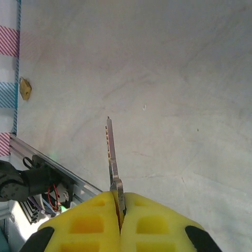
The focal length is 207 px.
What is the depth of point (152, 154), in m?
0.298
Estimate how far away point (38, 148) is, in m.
0.566
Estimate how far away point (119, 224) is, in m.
0.067
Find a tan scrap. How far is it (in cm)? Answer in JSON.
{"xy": [25, 89], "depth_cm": 59.3}
